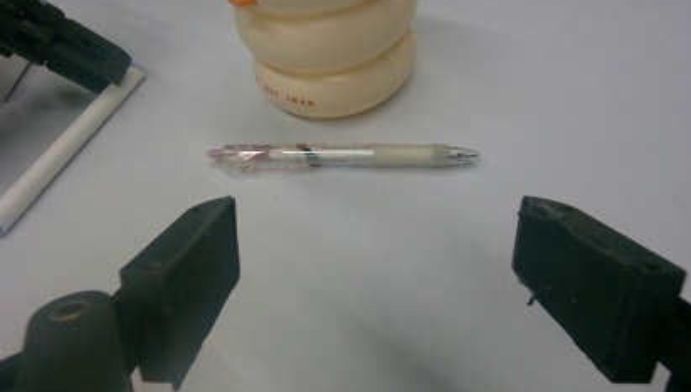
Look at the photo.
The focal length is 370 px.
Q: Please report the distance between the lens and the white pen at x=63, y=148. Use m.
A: 0.227 metres
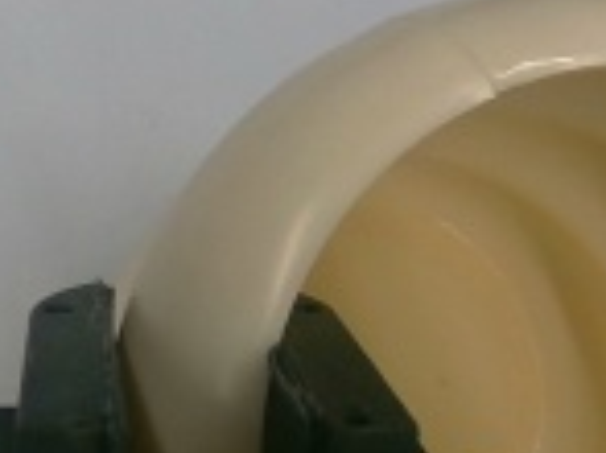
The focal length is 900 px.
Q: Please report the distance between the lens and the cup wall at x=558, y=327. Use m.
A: 0.189 metres
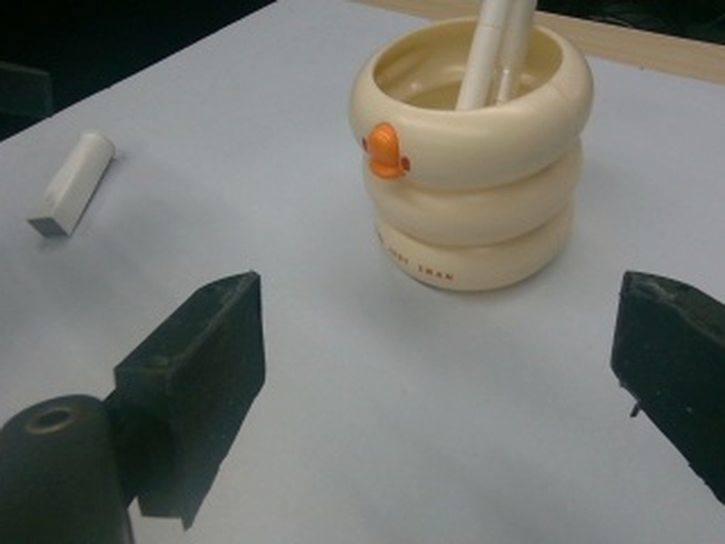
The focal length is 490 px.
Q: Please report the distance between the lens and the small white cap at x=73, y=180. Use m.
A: 0.342 metres
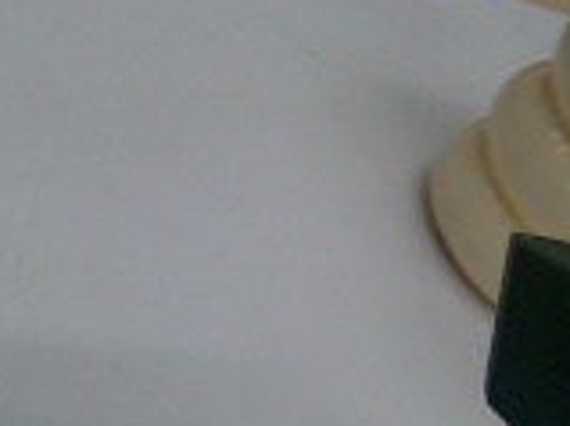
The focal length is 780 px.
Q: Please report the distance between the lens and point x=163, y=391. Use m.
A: 0.202 metres
